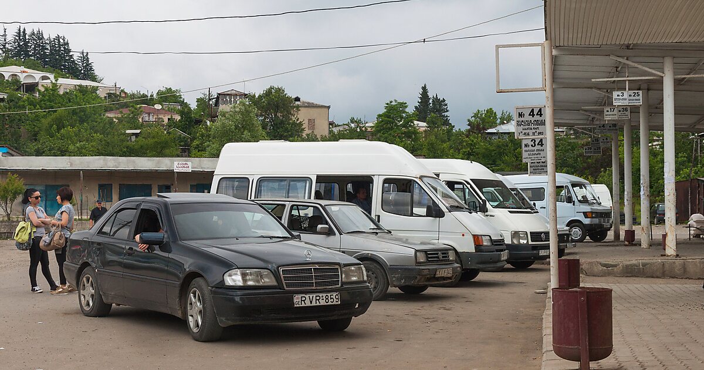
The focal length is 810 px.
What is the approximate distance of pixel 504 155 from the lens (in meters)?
60.2

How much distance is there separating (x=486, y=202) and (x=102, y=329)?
11.2m

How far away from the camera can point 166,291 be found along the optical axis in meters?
8.94

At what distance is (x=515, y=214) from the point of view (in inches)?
750

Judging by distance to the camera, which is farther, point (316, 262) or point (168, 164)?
point (168, 164)

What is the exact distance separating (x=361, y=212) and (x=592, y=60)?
27.9 ft

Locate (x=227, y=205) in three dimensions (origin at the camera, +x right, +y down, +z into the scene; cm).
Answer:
(-155, 25, 1005)

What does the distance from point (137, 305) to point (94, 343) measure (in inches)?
47.0

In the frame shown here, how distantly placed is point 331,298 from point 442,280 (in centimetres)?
447

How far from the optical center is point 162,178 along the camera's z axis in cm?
6112

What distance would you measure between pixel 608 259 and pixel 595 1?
6.61 m

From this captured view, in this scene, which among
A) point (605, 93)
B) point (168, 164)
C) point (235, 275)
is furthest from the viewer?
point (168, 164)

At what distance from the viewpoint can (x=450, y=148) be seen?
3125 inches

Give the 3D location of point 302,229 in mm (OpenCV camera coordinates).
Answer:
(-818, 731, 13305)

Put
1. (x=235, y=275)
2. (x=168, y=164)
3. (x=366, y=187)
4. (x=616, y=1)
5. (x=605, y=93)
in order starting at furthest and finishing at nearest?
(x=168, y=164)
(x=605, y=93)
(x=366, y=187)
(x=616, y=1)
(x=235, y=275)

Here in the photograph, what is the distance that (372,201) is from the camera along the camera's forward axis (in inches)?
613

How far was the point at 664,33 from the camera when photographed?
14.6 meters

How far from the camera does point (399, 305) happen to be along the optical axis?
40.3ft

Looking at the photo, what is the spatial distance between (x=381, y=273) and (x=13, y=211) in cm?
5113

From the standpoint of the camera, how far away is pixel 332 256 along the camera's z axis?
8898mm

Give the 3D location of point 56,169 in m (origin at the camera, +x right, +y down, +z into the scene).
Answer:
(-20.67, -1.09, 56.28)

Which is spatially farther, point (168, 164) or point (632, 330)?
point (168, 164)

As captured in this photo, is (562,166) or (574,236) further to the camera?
(562,166)
